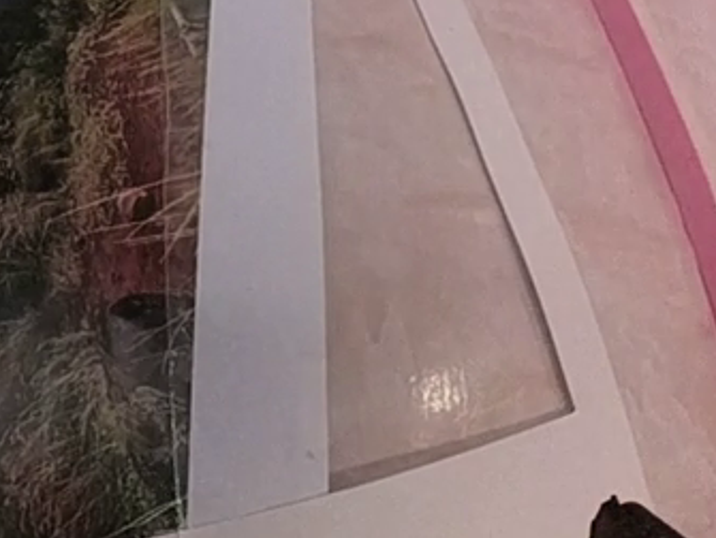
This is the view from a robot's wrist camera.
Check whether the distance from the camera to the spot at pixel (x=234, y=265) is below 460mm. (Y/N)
Y.

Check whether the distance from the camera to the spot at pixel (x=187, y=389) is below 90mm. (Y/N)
N.

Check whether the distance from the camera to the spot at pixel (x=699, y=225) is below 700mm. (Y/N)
Y.

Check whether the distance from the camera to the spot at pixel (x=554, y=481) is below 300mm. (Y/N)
Y.

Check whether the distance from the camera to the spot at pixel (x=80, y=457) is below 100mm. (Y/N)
N.

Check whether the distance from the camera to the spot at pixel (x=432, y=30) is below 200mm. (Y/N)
N.

